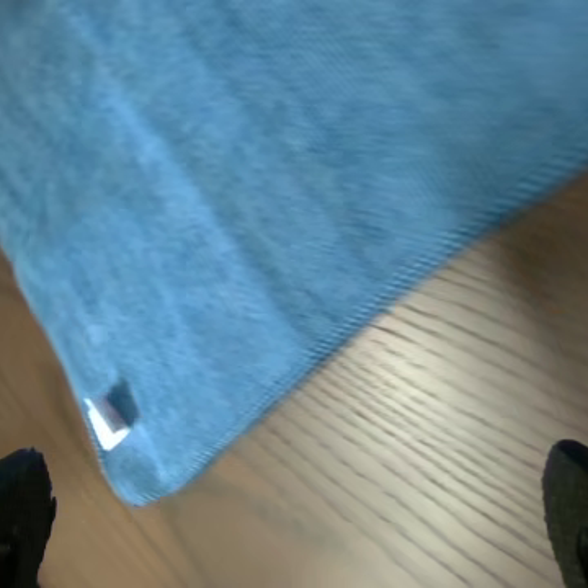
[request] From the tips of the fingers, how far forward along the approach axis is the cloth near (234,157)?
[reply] That'd be 4.0 inches.
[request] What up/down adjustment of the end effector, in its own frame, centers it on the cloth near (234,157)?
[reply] Move the gripper 1.5 inches up.
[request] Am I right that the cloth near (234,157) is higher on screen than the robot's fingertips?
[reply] Yes.
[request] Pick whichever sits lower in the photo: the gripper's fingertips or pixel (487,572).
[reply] Pixel (487,572) is lower in the photo.
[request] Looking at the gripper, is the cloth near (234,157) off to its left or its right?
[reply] Easy: left.
